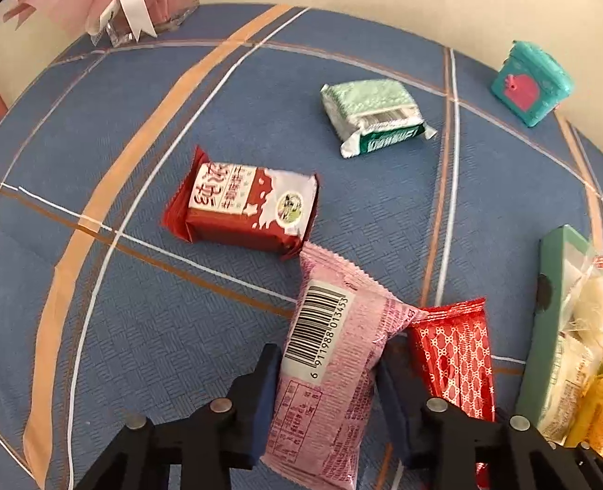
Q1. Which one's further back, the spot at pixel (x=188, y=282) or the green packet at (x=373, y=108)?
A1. green packet at (x=373, y=108)

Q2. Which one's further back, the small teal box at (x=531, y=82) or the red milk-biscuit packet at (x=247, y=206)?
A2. small teal box

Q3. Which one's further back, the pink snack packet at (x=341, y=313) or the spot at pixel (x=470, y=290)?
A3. spot at pixel (x=470, y=290)

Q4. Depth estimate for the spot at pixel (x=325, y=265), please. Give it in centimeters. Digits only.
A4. 12.5

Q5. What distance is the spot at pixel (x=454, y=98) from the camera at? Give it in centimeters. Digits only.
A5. 22.6

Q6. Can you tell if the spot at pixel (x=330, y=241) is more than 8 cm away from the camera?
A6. Yep.

